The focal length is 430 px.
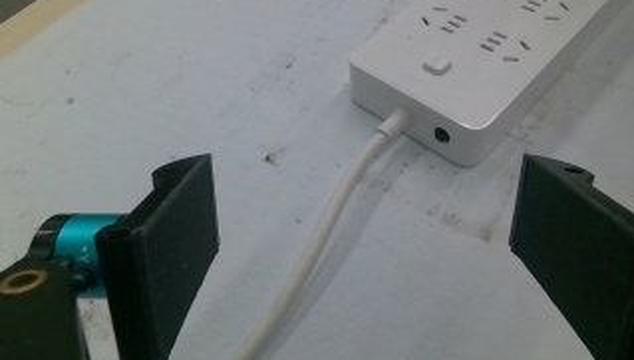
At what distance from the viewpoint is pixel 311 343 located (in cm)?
18.2

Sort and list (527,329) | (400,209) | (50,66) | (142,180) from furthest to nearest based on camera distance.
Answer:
(50,66) → (142,180) → (400,209) → (527,329)

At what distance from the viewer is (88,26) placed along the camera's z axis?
1.121ft

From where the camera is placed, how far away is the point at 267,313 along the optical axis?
0.620 ft

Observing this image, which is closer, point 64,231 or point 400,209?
point 64,231

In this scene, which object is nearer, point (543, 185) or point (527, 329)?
point (543, 185)

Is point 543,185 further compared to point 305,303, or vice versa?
point 305,303

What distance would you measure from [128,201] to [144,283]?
0.179 meters

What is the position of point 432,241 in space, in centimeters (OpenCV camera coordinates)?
(5.4, 2.9, 20.1)

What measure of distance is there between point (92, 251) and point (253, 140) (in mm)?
175

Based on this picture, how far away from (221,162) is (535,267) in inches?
7.11

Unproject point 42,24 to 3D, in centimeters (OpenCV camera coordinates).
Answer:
(-23.6, -13.4, 37.4)

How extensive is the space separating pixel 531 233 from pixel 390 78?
0.446 ft

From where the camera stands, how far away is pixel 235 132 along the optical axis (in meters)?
0.256

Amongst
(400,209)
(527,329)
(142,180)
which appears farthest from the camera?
(142,180)

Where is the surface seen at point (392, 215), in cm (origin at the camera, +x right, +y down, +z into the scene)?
(3.7, 1.8, 21.1)

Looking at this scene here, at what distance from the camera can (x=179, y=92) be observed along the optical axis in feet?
0.929

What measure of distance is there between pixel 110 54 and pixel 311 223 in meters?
0.213

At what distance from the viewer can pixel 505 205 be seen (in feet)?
0.676

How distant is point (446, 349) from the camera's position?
17.4cm

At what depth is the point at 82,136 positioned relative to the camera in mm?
272

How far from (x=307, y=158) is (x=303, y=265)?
65mm

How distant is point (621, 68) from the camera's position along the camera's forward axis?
0.246 metres
